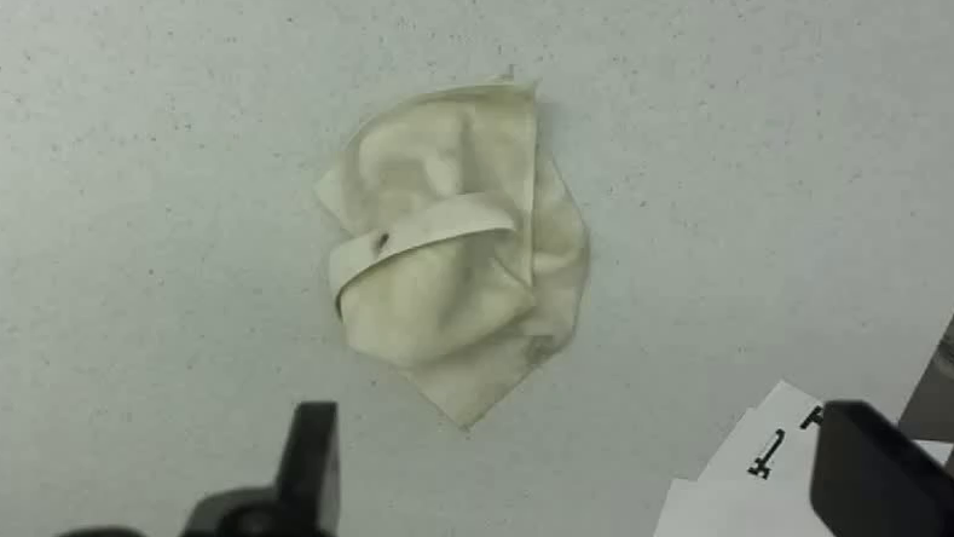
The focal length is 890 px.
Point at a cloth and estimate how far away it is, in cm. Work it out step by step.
Location: (460, 259)
Edge pixels: (335, 301), (577, 210)
Size in pixels = √((577 − 335)² + (301 − 210)²) = 259 px
Physical size ≈ 15.9 cm
Depth = focal length × physical size / size in pixels = 890 × 15.9 / 259 = 54.6 cm
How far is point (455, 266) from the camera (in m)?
0.51
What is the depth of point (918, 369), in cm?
63.7
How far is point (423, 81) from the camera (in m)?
0.51
